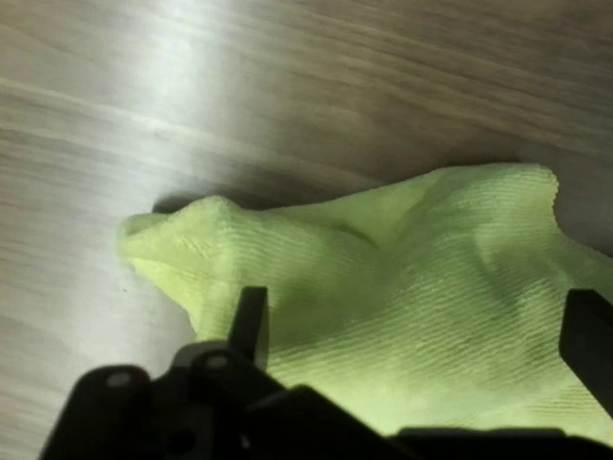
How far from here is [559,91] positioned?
22.2 centimetres

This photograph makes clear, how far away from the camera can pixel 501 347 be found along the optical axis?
0.553ft

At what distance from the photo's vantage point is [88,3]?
22.3cm

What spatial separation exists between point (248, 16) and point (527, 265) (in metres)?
0.143

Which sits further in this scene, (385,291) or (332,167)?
(332,167)

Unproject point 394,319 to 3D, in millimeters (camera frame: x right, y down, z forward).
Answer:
(27, 27, 168)

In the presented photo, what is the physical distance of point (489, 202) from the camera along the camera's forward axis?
7.95 inches

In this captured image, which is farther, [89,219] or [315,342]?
[89,219]

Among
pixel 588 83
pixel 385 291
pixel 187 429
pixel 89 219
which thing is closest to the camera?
pixel 187 429

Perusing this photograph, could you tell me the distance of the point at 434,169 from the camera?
9.11 inches

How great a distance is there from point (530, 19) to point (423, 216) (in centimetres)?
9.1

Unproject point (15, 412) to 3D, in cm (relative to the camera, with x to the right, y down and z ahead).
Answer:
(-14.2, 8.9, 27.1)

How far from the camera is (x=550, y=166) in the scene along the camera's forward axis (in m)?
0.229

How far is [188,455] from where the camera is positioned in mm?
115

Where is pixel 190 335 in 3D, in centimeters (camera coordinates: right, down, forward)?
(-5.4, 4.9, 25.6)

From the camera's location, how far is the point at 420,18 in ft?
0.717

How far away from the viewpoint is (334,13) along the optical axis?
22.0cm

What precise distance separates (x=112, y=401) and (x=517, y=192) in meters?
0.162

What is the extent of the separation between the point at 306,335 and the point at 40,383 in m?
0.168

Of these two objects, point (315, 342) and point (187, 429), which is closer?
point (187, 429)

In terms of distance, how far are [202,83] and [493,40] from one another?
0.119 meters

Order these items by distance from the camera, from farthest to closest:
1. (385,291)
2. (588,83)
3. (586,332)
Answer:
(588,83), (385,291), (586,332)

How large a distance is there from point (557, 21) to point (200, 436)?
202mm
